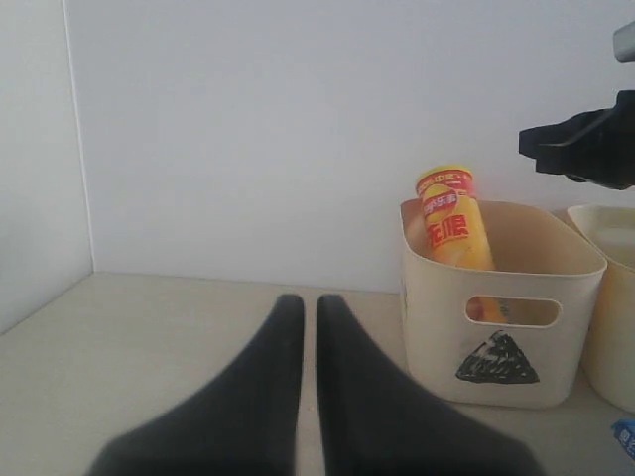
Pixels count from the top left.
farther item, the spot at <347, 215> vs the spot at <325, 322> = The spot at <347, 215>
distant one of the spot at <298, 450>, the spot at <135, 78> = The spot at <135, 78>
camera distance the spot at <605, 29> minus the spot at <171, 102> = -11.1cm
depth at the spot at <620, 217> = 62.5cm
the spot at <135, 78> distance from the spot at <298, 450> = 52.4cm
